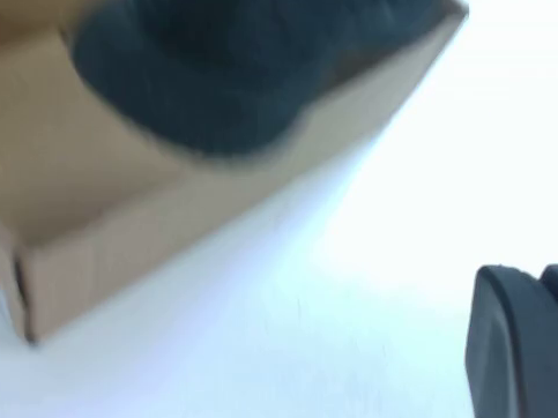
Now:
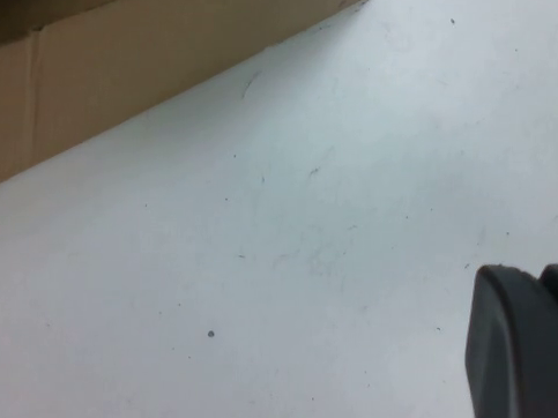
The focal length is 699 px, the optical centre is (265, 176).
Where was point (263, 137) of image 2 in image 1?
[295, 264]
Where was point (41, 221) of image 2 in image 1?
[99, 360]
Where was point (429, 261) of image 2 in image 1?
[456, 375]
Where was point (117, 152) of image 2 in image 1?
[164, 290]
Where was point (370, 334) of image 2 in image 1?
out of view
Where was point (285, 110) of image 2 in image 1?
[314, 236]
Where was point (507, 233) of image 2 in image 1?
hidden
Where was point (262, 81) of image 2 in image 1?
[291, 210]
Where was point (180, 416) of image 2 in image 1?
out of view
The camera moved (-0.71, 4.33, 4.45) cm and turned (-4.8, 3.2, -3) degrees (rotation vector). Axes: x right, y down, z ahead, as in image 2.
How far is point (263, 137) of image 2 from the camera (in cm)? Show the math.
In image 1: (295, 264)
Lens distortion: small
Without the rotation = (295, 264) rotated by (4.8, -3.2, 3) degrees = (253, 205)
Parallax in y = 205 - 137 = 68 px
Pixels from centre = 205 - 176 = 29 px
Depth = (focal length * move down - pixels from centre * move ahead) / parallax = (699 * 4.33 - 29 * 4.45) / 68 = (3026.67 - 129.05) / 68 = 2897.62 / 68 = 42.6 cm
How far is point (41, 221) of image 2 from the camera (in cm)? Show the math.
In image 1: (99, 360)
Lens distortion: small
Without the rotation = (99, 360) rotated by (4.8, -3.2, 3) degrees = (53, 291)
Parallax in y = 291 - 221 = 70 px
Pixels from centre = 291 - 176 = 115 px
Depth = (focal length * move down - pixels from centre * move ahead) / parallax = (699 * 4.33 - 115 * 4.45) / 70 = (3026.67 - 511.75) / 70 = 2514.92 / 70 = 35.9 cm
